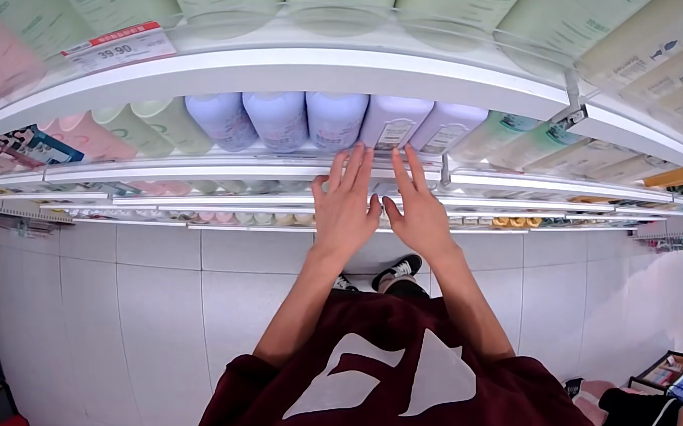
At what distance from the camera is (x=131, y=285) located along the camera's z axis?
1398mm

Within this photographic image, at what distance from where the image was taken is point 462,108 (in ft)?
1.108

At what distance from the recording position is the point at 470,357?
35.2 centimetres

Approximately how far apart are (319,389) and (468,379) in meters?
0.150

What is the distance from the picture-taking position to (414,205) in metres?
0.439

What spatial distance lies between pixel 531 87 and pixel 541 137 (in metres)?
0.223

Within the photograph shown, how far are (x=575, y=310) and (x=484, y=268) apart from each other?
775 millimetres

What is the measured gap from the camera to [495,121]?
1.165 ft

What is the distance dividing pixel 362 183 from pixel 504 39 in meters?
0.288

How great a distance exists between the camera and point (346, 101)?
0.342 metres

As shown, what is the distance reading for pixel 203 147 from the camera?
49.8 cm

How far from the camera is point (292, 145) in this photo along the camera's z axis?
0.462 metres

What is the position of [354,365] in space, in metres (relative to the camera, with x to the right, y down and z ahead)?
(0.012, 0.167, 0.312)

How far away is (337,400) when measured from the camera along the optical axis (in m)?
0.248

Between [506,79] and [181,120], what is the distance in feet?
1.311

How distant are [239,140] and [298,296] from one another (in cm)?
24.6

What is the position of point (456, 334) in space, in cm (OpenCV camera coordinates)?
(16.5, 17.9, 40.6)

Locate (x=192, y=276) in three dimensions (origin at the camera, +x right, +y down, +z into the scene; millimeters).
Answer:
(-780, 324, 1459)
